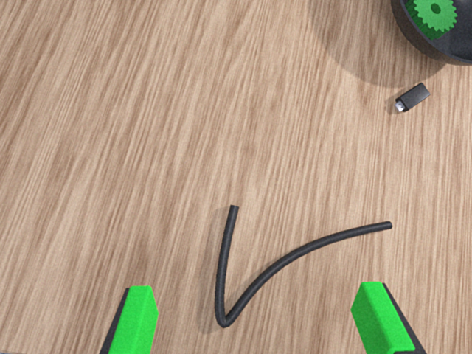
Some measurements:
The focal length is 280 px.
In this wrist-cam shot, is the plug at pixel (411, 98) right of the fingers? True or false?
true
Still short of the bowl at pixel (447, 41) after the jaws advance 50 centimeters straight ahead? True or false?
false
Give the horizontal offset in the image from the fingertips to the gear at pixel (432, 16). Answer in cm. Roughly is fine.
17 centimeters to the right
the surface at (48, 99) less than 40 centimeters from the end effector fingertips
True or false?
true
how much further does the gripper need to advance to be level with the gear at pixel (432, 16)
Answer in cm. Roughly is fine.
22 centimeters
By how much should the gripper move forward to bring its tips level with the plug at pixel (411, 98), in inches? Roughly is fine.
7 inches
